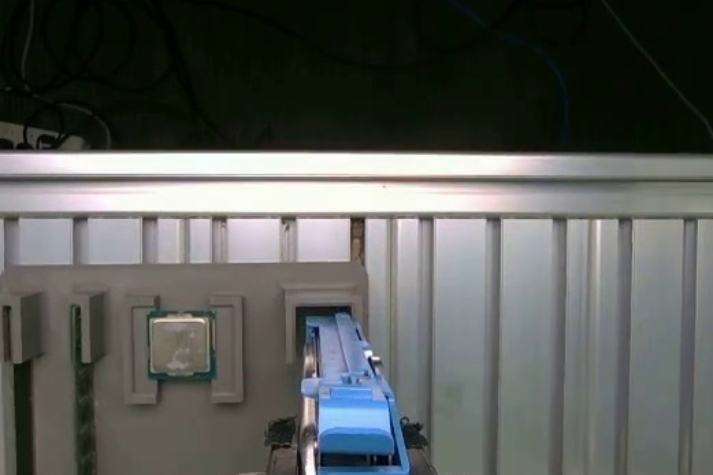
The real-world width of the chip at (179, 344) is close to 0.035 m.
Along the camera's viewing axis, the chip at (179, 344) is 0.291 m out.
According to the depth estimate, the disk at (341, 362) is 0.177 m from the camera.
